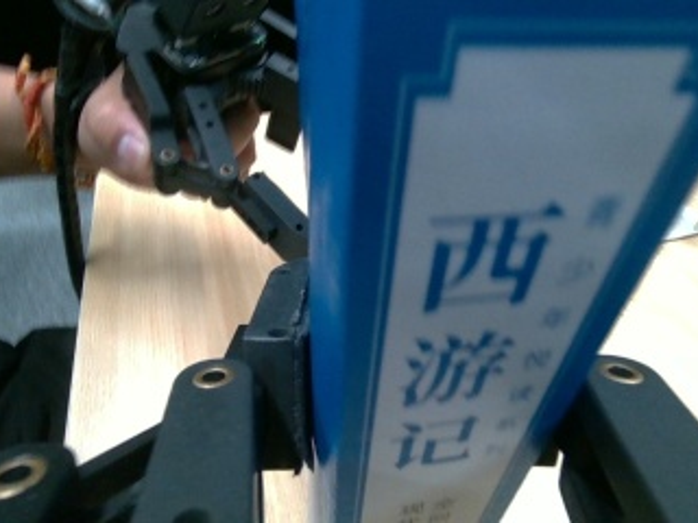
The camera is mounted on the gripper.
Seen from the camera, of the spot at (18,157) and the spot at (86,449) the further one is the spot at (18,157).
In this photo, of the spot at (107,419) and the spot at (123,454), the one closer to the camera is the spot at (123,454).
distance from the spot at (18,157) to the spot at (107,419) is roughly 6.9 in
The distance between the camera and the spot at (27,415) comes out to 11.8 in.
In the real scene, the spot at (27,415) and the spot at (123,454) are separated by 11.8 in, point to point.
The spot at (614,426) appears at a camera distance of 2.4 in.
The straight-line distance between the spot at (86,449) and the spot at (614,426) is 9.2 in.
